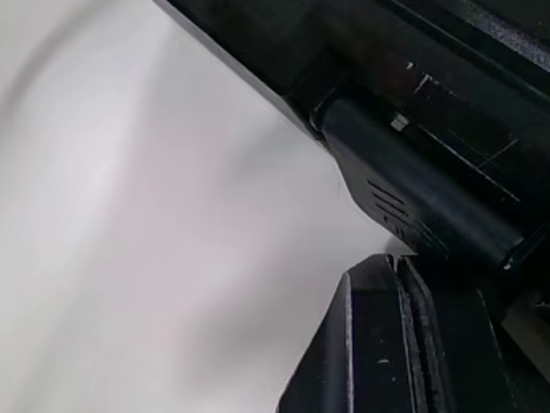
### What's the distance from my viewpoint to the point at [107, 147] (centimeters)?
15.1

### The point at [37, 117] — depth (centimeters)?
16.6

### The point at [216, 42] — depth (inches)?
3.7

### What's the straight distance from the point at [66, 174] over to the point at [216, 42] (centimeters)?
7.6

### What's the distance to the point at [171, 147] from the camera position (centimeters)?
14.2

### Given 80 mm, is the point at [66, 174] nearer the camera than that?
nope

